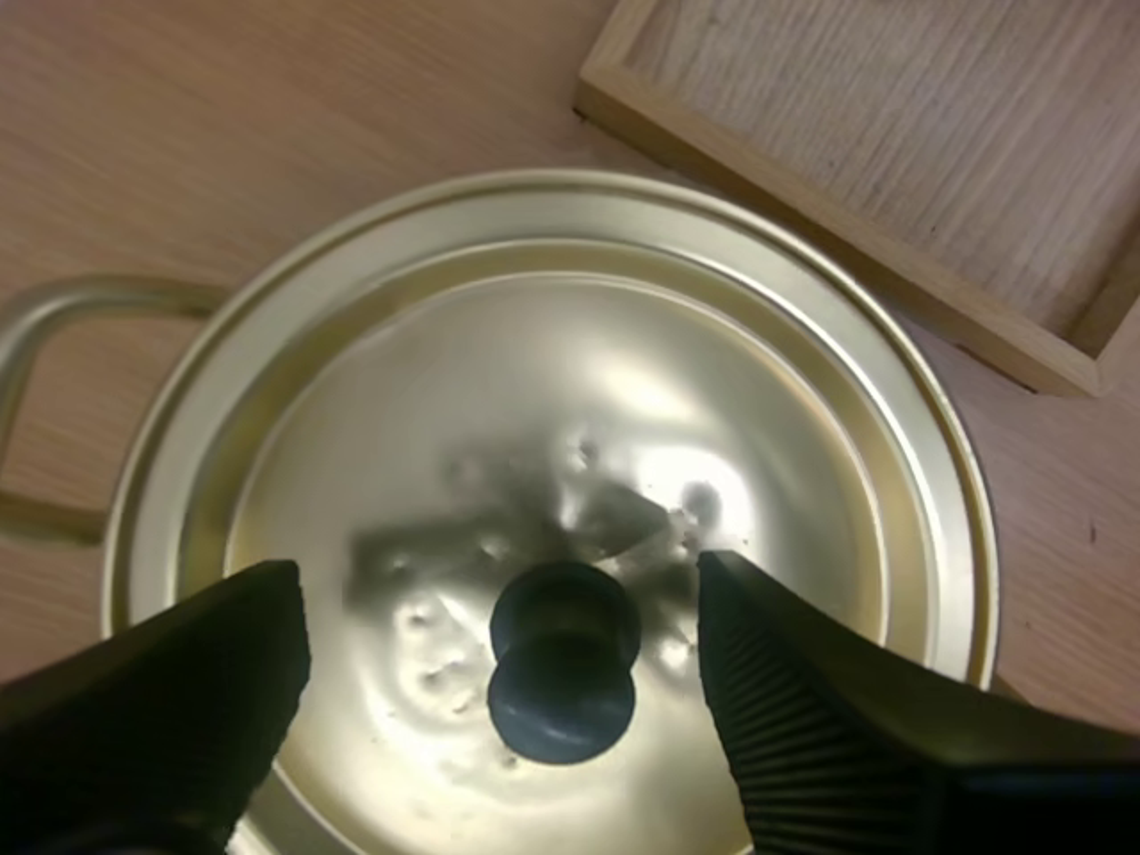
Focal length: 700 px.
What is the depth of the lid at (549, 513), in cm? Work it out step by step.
Real size ≈ 16.5 cm
Edge pixels: (114, 513), (987, 513)
Size in the image = 987 - 114 = 873 px
Depth = focal length · real size / size in the image = 700 · 16.5 / 873 = 13.2 cm
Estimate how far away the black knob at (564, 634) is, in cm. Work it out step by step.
Real size ≈ 3.5 cm
Edge pixels: (561, 763), (567, 564)
Size in the image = √((567 - 561)² + (763 - 564)²) = 199 px
Depth = focal length · real size / size in the image = 700 · 3.5 / 199 = 12.3 cm
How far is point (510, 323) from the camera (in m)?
0.13
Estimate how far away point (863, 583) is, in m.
0.14
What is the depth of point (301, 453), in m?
0.13
